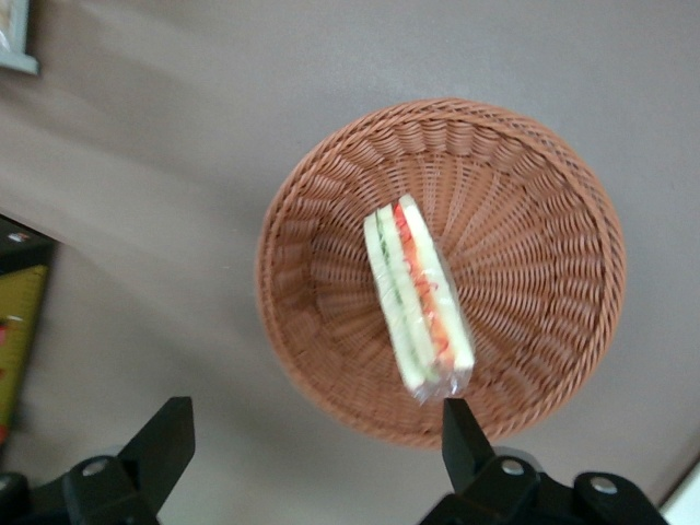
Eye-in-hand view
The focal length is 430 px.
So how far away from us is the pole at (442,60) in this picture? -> not visible
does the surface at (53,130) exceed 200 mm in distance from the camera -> yes
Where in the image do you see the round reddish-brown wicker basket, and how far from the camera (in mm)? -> (547,219), 358 mm
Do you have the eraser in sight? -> no
